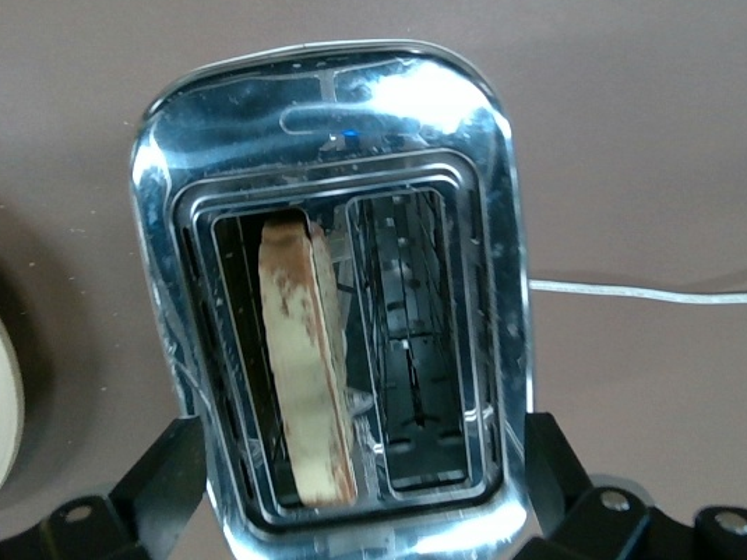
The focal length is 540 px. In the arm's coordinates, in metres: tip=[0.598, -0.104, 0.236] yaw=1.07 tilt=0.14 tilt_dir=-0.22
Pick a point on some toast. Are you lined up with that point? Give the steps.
Toast: at (309, 363)
Spot straight below the gripper: (367, 334)
Error right in the image: about -0.020 m
Error up in the image: about 0.004 m
Image right, in the arm's axes = (cos(yaw), sin(yaw)) = (cos(1.07), sin(1.07)) = (0.480, 0.877)
Image up, in the arm's axes = (-sin(yaw), cos(yaw)) = (-0.877, 0.480)
Move = error right * image right + error up * image up = -0.020 * (0.480, 0.877) + 0.004 * (-0.877, 0.480) = (-0.013, -0.016) m
Target = tip + move = (0.598, -0.104) + (-0.013, -0.016) = (0.585, -0.120) m
Distance to move = sqrt((-0.013)^2 + (-0.016)^2) = 0.021 m
Lined up (within 0.02 m)? 0.021 >= 0.02, so no
